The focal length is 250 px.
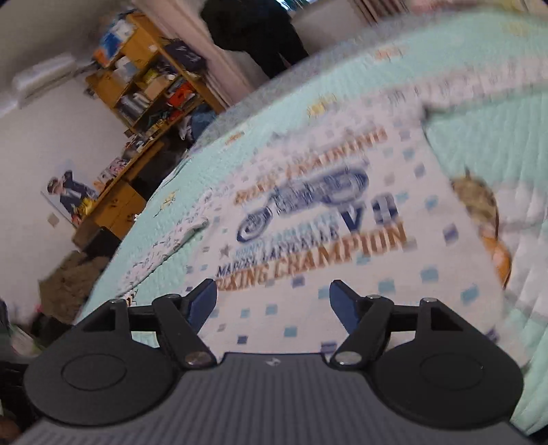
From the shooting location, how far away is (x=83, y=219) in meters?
1.335

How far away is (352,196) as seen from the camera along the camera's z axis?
0.859 ft

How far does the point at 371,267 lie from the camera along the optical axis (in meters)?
0.191

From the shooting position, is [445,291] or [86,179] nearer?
[445,291]

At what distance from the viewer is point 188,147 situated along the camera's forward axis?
2.398 metres

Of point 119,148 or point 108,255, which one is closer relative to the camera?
point 108,255

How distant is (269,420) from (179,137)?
2666mm

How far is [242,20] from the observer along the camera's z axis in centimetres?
132.4

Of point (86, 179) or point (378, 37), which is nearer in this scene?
point (378, 37)

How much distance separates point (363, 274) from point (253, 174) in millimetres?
331

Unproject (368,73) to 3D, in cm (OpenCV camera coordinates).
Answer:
(23.4, -36.8, 52.8)

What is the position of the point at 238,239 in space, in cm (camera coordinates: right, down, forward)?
(-4.9, 2.5, 34.5)

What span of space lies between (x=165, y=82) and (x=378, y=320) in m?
2.652

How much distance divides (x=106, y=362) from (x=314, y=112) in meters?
0.580

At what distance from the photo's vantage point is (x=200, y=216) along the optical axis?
515mm

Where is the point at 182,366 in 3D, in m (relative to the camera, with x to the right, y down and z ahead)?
(-0.023, 0.036, 0.053)

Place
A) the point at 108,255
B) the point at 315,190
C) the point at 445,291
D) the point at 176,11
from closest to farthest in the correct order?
the point at 445,291 → the point at 315,190 → the point at 108,255 → the point at 176,11

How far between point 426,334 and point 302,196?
273 millimetres

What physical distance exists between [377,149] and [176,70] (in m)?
2.410

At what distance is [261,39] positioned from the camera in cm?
145.7

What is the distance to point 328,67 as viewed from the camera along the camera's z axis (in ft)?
2.876

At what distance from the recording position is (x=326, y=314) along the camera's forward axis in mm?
189

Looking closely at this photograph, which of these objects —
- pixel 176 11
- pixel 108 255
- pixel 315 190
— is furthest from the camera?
pixel 176 11
